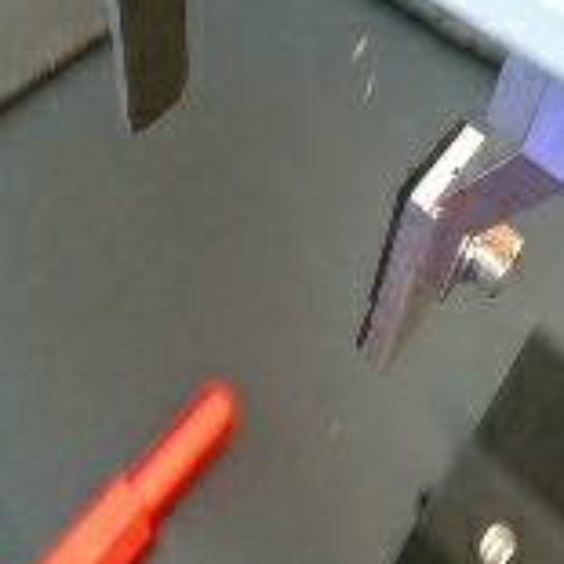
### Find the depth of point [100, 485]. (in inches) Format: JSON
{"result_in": 8.4}

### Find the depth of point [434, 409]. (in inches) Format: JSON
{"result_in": 9.5}

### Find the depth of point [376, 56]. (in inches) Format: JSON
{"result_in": 14.0}

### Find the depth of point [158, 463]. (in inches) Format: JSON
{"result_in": 7.9}

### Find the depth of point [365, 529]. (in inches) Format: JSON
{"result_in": 8.4}

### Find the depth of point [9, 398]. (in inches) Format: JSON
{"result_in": 9.0}

